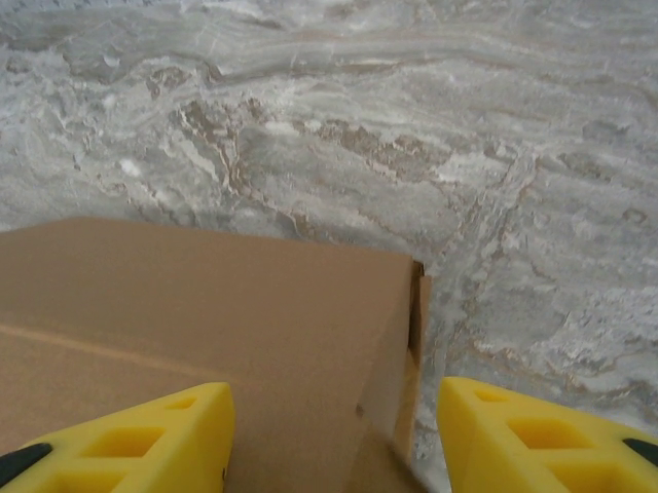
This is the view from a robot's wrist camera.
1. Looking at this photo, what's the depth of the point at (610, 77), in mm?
About 338 millimetres.
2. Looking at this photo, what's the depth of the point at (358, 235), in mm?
About 318 millimetres.
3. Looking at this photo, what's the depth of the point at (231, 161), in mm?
About 376 millimetres.
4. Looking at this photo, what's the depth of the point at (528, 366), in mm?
About 255 millimetres.
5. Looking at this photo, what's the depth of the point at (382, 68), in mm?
About 391 millimetres.
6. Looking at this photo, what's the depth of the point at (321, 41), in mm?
About 425 millimetres.
